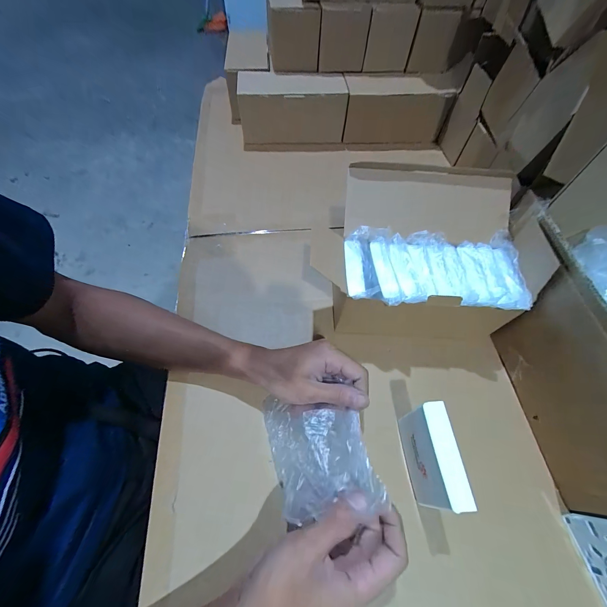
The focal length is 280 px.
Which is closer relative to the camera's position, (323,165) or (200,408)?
(200,408)

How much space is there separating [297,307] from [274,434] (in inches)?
7.17

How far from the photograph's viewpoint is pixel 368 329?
0.401 m

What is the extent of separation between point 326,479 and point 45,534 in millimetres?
292

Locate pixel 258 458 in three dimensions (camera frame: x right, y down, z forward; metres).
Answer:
(-0.052, 0.177, 0.320)

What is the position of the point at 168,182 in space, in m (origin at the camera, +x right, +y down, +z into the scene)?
(-0.897, -0.801, 1.866)

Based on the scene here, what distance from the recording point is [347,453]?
0.267 meters

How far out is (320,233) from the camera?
0.481m

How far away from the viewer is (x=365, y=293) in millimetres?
313

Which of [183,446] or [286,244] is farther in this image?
[286,244]

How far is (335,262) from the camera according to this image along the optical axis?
17.49 inches

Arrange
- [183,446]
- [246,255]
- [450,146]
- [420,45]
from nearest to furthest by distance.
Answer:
[183,446], [246,255], [450,146], [420,45]

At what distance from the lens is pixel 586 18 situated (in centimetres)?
33.4

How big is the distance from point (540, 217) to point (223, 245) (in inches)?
16.86

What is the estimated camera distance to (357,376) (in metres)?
0.297

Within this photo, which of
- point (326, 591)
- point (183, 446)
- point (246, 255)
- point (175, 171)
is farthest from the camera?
point (175, 171)

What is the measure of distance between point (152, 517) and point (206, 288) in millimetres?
279

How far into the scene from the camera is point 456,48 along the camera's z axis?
0.658 metres

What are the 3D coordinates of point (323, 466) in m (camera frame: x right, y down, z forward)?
(0.018, 0.154, 0.264)

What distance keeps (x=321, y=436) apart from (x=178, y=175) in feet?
6.797

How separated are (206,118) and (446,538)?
2.947 ft

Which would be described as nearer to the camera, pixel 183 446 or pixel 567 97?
pixel 183 446

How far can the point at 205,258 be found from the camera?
1.486 ft
